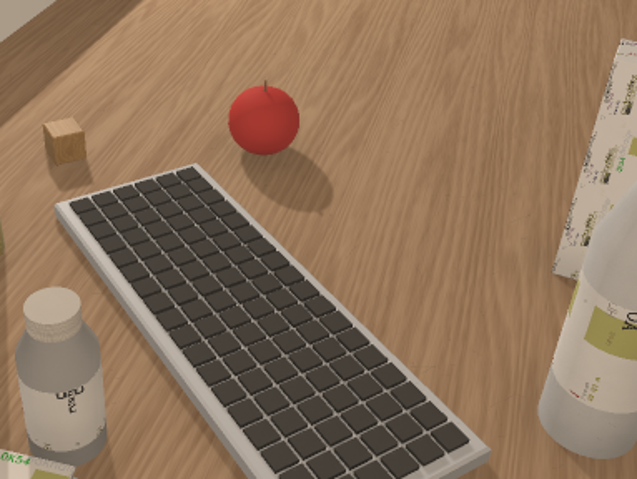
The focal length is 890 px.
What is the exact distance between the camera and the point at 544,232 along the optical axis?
0.742 m

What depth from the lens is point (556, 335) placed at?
0.642m

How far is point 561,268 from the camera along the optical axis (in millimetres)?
693

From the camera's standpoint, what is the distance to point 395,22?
3.497 feet

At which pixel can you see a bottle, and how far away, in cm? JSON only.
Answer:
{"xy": [60, 380], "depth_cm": 47.1}

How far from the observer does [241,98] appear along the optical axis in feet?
2.544

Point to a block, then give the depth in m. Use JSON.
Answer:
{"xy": [64, 140], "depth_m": 0.754}

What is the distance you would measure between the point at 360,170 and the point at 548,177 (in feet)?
0.548

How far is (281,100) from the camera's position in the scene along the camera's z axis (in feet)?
2.539

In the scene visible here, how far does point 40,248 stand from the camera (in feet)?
2.203

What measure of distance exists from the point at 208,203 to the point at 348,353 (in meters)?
0.190

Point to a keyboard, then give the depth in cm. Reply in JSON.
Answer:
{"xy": [270, 358], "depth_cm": 57.5}

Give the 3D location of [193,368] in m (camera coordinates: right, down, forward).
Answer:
(-0.079, 0.082, 0.566)

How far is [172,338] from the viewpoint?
1.917 ft

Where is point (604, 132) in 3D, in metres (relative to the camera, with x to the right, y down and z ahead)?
(0.193, -0.073, 0.621)
